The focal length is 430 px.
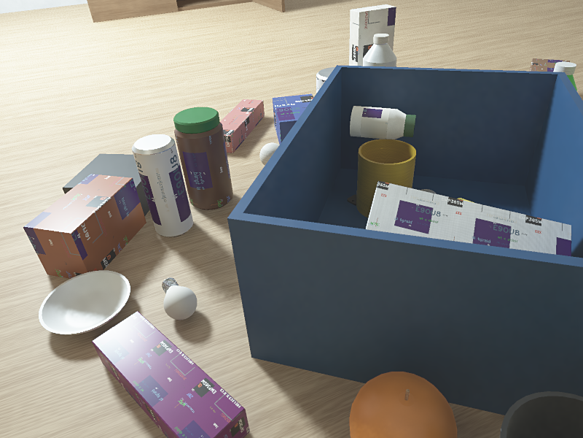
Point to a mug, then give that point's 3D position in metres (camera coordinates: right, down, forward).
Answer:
(382, 171), at (0.117, -0.060, 0.550)

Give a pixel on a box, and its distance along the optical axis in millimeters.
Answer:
(87, 225), 512 millimeters

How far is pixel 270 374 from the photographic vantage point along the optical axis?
0.413m

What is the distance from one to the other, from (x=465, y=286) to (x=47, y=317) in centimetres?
42.6

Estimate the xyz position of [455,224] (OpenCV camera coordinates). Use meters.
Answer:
(0.156, 0.005, 0.413)

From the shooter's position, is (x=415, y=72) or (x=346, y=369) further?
(x=415, y=72)

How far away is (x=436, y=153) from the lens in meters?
0.663

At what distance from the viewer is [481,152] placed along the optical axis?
0.642 metres

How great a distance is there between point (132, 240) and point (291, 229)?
1.171 ft

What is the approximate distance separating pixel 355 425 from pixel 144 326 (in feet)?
0.733

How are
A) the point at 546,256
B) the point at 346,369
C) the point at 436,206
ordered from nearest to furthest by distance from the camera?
the point at 546,256
the point at 346,369
the point at 436,206

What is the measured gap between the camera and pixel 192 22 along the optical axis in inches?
72.11

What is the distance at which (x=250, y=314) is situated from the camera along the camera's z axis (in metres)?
0.391

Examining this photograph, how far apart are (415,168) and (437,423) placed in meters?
0.458

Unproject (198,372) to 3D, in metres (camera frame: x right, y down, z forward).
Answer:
(-0.081, 0.134, 0.377)

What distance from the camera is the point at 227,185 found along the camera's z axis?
640mm

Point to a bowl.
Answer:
(84, 302)

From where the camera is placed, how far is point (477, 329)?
1.055 ft

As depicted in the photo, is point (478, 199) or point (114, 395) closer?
point (114, 395)

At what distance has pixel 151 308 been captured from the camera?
1.614 feet

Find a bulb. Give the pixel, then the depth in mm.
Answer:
[178, 300], 455 mm
